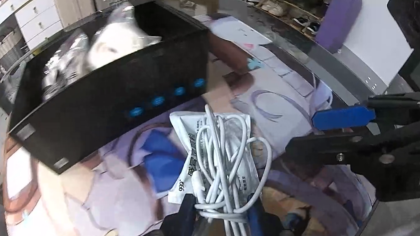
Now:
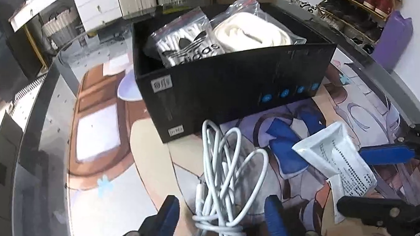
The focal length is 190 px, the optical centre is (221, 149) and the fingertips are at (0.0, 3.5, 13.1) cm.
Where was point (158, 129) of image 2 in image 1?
[48, 165]
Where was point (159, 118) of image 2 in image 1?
[42, 156]
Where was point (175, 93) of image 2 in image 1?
[42, 135]
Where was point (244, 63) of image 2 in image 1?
[92, 86]
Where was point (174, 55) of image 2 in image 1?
[49, 92]
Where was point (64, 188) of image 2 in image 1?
[5, 225]
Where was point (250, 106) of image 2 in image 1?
[125, 123]
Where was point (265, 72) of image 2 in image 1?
[120, 88]
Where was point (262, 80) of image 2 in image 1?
[121, 96]
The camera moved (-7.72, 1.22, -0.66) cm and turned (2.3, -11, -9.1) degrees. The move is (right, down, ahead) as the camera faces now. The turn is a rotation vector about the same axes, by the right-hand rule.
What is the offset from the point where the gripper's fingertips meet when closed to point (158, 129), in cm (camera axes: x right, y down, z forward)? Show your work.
Match in image 1: (48, 165)
Lens distortion: too large to triangulate
Estimated depth ≈ 14.2 cm
Right of the camera ≈ -4.9 cm
Down from the camera ≈ -1.6 cm
From the fingertips = (right, down, depth) - fingertips = (-4.9, -1.6, 14.2) - (0.0, 3.5, 13.1) = (-4.9, -5.1, 1.1) cm
Would closing now pinch that exact spot? no
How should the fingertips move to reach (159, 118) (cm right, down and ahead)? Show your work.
Match in image 1: (42, 156)
Lens distortion: too large to triangulate
Estimated depth ≈ 13.3 cm
Right of the camera ≈ -4.5 cm
Down from the camera ≈ -2.3 cm
From the fingertips = (right, down, depth) - fingertips = (-4.5, -2.3, 13.3) - (0.0, 3.5, 13.1) = (-4.5, -5.8, 0.2) cm
Would closing now pinch that exact spot? no
